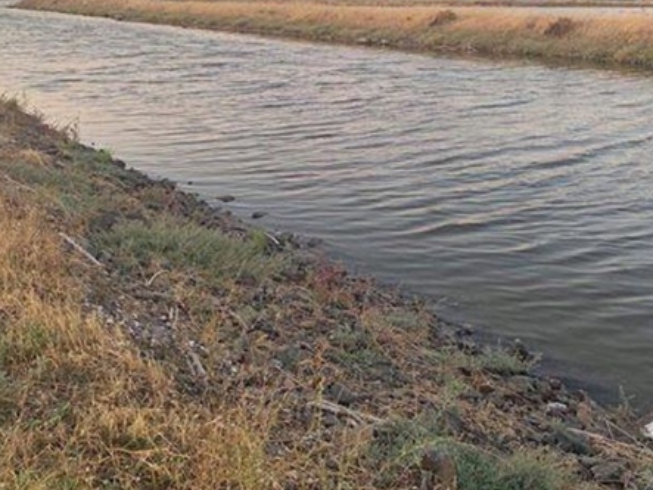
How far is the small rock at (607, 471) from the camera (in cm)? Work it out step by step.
Edges: (589, 469), (624, 473)
True size ≈ 24.6 cm
Size in the image = √((624 − 589)² + (473 − 469)²) = 35 px
Focal length ≈ 770 px
Distance from the camera = focal length × true size / size in the image = 770 × 24.6 / 35 = 541.2 cm
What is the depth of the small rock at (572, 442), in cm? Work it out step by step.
Edges: (552, 432), (592, 452)
True size ≈ 33.4 cm
Size in the image = √((592 − 552)² + (452 − 432)²) = 45 px
Distance from the camera = focal length × true size / size in the image = 770 × 33.4 / 45 = 571.5 cm
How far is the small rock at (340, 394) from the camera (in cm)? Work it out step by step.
Edges: (326, 388), (356, 400)
True size ≈ 23.6 cm
Size in the image = √((356 − 326)² + (400 − 388)²) = 32 px
Distance from the camera = focal length × true size / size in the image = 770 × 23.6 / 32 = 567.9 cm
